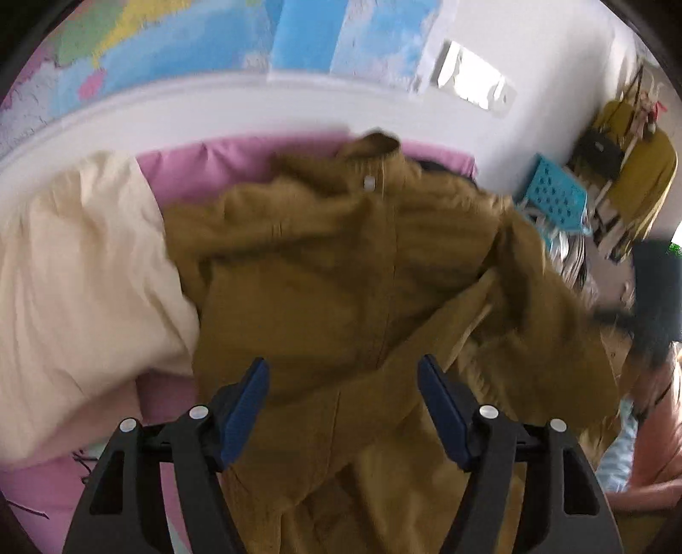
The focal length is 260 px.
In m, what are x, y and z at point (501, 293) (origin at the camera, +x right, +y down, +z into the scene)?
(0.174, -0.002, 0.246)

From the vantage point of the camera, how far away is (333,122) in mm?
311

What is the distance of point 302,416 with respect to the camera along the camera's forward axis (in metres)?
0.139

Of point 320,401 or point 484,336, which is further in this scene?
point 484,336

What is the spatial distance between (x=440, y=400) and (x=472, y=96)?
0.524m

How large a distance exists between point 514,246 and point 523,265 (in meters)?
0.027

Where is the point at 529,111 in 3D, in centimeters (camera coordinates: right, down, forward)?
(47.3, -45.9, 40.5)

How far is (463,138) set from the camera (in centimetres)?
42.9

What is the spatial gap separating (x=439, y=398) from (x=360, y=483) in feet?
0.301

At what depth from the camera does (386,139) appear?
29.8 cm

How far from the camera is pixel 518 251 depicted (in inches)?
10.10

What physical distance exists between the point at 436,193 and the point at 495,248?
97 millimetres

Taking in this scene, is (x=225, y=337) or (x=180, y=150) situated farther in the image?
(x=180, y=150)

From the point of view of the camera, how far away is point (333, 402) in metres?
0.145

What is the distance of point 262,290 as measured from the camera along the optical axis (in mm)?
165

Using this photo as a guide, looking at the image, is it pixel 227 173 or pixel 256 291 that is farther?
pixel 227 173

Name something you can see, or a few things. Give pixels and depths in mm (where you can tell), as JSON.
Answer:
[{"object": "mustard-brown jacket", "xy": [341, 264]}, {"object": "pink bed sheet", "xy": [222, 160], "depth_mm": 265}, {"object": "turquoise basket", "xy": [554, 200], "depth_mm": 590}, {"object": "map", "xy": [179, 47]}, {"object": "cream quilt", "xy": [81, 273]}, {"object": "white wall", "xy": [546, 85]}]

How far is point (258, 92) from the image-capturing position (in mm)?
231
